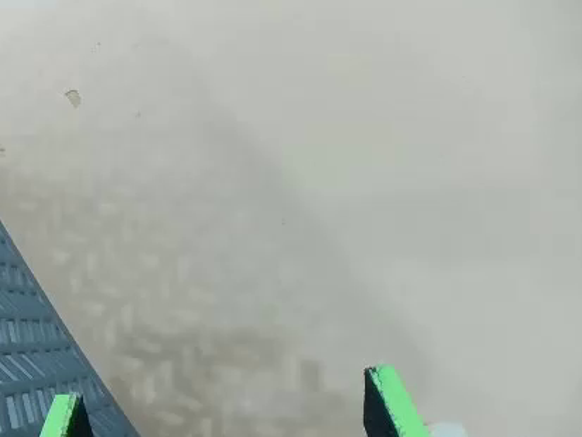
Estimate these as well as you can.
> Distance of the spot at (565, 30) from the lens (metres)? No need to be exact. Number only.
0.28
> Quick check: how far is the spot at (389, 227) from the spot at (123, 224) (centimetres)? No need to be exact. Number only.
14
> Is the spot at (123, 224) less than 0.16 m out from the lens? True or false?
False
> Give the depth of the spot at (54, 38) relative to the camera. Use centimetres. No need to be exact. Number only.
28
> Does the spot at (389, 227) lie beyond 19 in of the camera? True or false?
False
